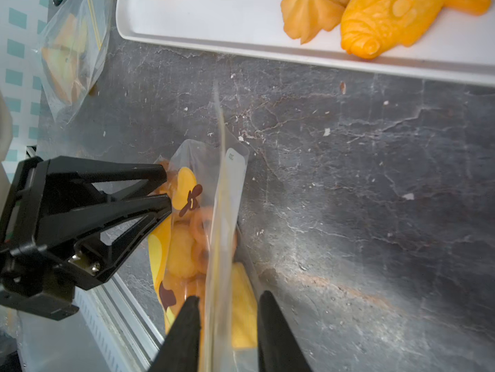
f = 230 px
The side of the image the white tray at [473, 59] must move toward to reach the fish-shaped cookie at [392, 11] is the left.
The vertical direction in the image that takes the gripper away from the white tray at [473, 59] is down.
